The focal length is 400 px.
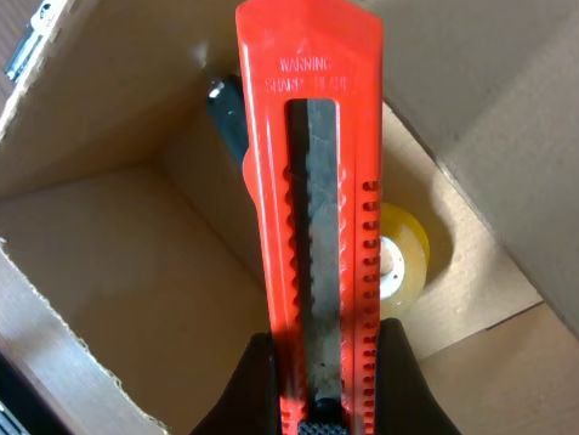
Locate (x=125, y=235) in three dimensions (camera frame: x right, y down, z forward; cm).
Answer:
(-7.5, 0.8, 18.6)

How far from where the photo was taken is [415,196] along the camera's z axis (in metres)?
0.185

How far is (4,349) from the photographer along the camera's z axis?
1.187 ft

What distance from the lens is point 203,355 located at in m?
0.182

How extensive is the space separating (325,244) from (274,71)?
1.28 inches

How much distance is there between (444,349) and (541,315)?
5.2cm

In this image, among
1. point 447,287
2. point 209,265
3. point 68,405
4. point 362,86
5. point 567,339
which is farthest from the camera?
point 68,405

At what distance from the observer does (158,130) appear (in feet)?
0.658

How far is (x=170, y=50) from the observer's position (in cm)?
14.5

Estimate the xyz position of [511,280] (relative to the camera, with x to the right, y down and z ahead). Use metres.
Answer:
(0.106, 0.030, 0.180)

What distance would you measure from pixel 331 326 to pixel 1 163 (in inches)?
5.04

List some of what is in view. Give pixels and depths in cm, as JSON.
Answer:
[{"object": "tape roll", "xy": [406, 261], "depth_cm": 17.7}, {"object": "box", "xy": [81, 278], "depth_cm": 16.2}, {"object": "cutter", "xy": [307, 218], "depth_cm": 7.5}]

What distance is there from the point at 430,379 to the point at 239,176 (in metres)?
0.143

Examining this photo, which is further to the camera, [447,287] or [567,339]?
[447,287]

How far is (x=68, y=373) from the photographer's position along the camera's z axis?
339mm

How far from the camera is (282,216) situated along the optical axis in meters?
0.072

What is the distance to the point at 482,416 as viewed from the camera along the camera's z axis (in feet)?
0.492

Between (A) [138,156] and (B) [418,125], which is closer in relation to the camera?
(B) [418,125]
